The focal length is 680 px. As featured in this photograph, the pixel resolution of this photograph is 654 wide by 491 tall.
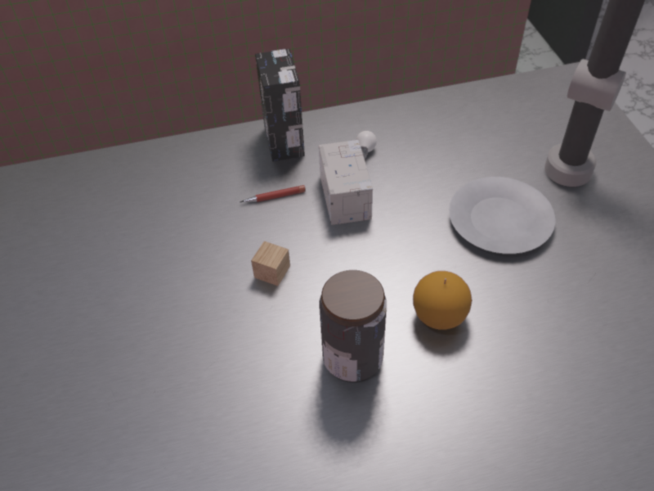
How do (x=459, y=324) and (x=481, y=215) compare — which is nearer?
(x=459, y=324)

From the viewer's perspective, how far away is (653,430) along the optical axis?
0.875 metres

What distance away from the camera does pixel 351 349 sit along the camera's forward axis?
86.5cm

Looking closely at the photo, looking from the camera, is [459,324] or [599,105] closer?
[459,324]

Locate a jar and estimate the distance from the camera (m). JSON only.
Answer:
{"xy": [352, 324], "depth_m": 0.827}

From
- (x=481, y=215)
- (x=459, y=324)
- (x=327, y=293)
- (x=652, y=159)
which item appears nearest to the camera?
(x=327, y=293)

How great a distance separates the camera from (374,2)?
146.5 cm

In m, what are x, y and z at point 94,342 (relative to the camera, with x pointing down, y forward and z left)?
(0.140, 0.986, 0.336)

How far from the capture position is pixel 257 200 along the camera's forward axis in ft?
3.776

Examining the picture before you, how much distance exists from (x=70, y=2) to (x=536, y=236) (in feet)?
3.162

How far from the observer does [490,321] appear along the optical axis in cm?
98.9

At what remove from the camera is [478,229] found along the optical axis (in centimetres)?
109.8

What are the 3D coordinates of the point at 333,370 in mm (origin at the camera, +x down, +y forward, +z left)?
(169, 924, -8)

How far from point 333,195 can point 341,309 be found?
28.3 centimetres

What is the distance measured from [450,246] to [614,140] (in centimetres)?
40.3

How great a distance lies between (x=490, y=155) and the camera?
1214 millimetres

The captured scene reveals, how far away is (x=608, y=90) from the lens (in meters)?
1.010

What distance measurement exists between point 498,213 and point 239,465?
0.571 m
